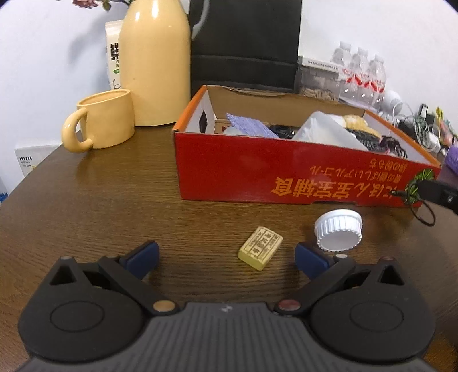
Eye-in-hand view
Say someone nudges the white ribbed cap at (338,230) straight toward the middle of the picture. Would it slide right or left?
left

Taking max over x of the image's centre point and the white ribbed cap at (338,230), which would be picked, the object or the centre?
the object

